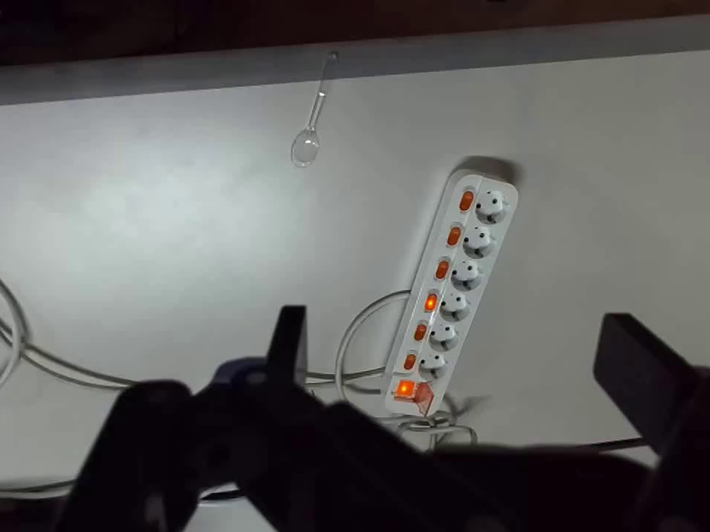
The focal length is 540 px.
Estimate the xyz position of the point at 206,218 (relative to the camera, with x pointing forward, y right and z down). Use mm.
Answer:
(614, -168, -54)

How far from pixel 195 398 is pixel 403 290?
22.67 inches

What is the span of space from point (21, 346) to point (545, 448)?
0.736 metres

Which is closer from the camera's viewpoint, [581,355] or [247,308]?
[247,308]

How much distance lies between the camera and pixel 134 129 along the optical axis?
0.564m

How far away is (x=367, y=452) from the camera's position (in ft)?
0.281

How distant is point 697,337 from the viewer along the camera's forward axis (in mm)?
774

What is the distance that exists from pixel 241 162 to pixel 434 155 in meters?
0.215

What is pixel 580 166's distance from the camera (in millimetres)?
638

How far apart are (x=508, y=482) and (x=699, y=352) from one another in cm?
84.8

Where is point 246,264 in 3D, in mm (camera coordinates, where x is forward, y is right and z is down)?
(643, -129, -1)

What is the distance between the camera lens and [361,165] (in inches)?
23.90

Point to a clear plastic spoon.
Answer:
[305,146]

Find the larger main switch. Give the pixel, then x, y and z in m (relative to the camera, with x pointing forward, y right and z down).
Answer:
[404, 388], at (0.688, 0.062, 0.156)

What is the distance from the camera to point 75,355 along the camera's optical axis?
66.8 centimetres

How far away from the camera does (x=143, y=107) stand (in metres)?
0.556

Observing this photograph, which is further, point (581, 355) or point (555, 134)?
point (581, 355)

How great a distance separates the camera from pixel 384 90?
57.6 centimetres

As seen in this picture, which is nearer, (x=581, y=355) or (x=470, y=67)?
(x=470, y=67)
